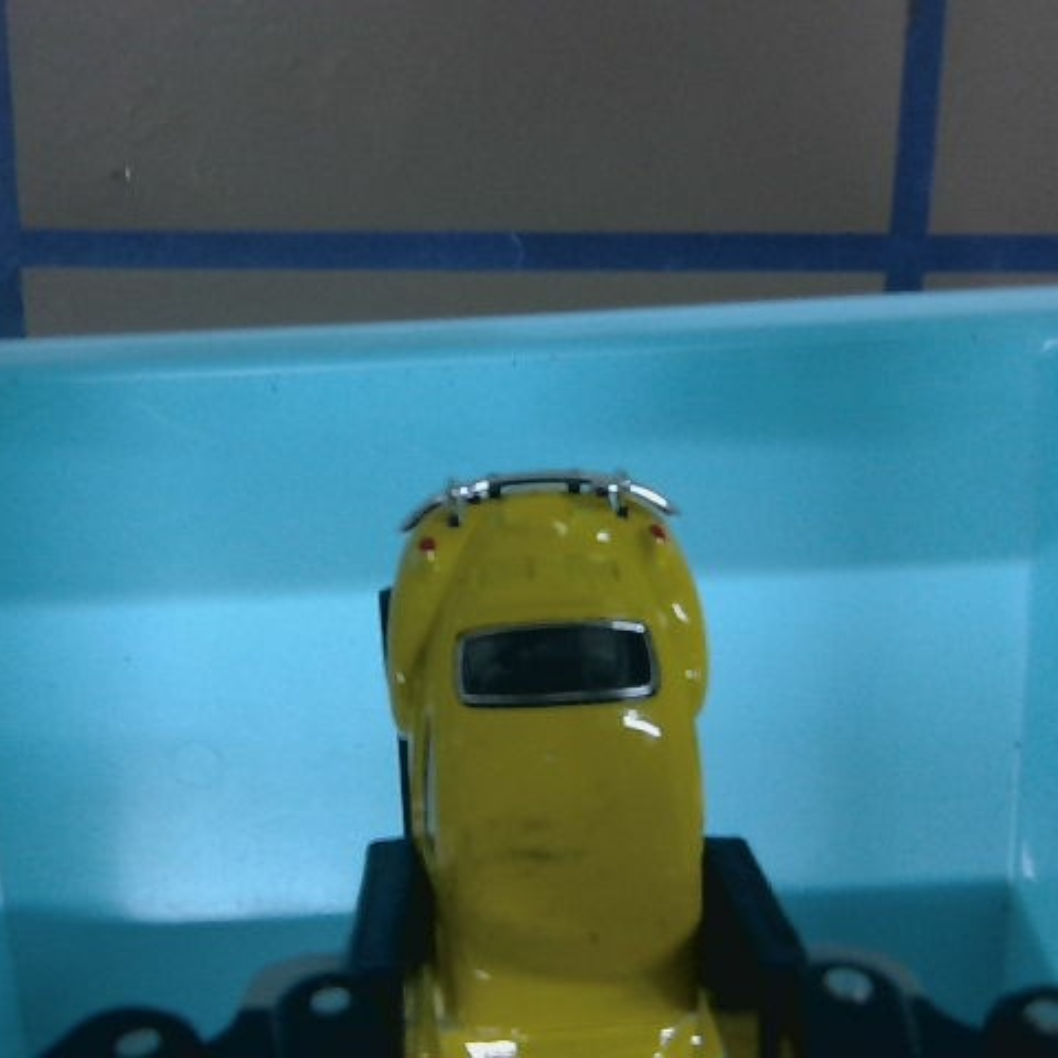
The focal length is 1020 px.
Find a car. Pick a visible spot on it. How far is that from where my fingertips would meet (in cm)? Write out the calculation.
Where the fingertips would meet: at (558, 905), depth ≈ 16.0 cm
Car: at (541, 750), depth ≈ 12.8 cm
Ahead = object depth − fingertip depth = 12.8 − 16.0 = -3.2 cm
Right of the fingertips ≈ -0.4 cm
Down from the fingertips ≈ -3.1 cm
Straight-line distance = √(ahead² + right² + down²) = √((-3.2)² + (-0.4)² + (-3.1)²) = 4.5 cm
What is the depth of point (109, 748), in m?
0.291
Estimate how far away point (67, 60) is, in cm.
26.2
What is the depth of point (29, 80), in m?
0.263
